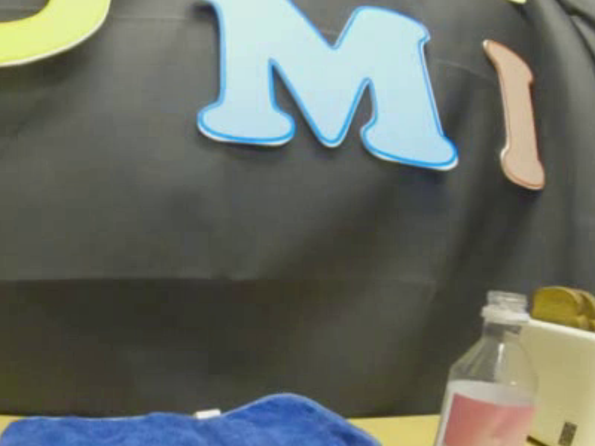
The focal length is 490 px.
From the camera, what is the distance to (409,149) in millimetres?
677

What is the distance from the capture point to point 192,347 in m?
0.548

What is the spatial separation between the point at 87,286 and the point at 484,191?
604 millimetres

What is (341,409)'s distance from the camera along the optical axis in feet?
2.017

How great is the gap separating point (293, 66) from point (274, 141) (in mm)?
141

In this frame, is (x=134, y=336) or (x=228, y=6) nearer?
(x=134, y=336)

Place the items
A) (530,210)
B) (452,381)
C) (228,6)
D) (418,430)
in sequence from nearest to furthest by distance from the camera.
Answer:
(452,381) → (418,430) → (228,6) → (530,210)

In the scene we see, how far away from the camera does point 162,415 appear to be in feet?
1.400

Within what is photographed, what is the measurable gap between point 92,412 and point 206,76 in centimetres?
51.7

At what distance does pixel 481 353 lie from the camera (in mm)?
278

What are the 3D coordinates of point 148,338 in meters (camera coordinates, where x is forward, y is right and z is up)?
(0.527, -0.176, -0.154)

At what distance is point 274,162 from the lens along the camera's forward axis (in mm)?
619

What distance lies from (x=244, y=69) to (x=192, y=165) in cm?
18.1

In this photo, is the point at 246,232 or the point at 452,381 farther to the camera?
the point at 246,232

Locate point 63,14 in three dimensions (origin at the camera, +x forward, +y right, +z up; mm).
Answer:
(536, -269, 343)

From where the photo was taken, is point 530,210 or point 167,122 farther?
point 530,210

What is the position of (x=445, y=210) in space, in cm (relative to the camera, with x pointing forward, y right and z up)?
(69.7, 22.3, 3.2)

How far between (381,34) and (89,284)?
0.608 metres

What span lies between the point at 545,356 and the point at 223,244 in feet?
1.474

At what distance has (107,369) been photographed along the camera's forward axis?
1.654ft

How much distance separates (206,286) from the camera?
561 millimetres

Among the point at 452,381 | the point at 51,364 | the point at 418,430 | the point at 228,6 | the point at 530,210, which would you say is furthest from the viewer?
the point at 530,210

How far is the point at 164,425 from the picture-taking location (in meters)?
0.398
